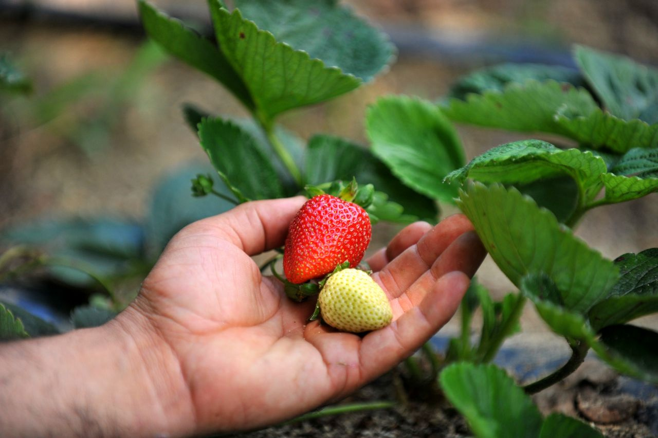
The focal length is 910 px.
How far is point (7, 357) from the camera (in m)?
0.39
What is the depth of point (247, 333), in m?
0.40
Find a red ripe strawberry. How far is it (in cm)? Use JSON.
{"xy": [325, 238], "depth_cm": 41.7}
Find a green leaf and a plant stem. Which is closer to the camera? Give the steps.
Green leaf: at (536, 244), depth ≈ 36.1 cm
Plant stem: at (342, 410), depth ≈ 46.3 cm
Depths: 36.1 < 46.3
Answer: green leaf
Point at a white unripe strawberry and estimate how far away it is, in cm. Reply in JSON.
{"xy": [354, 303], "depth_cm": 39.7}
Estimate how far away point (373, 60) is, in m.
0.51
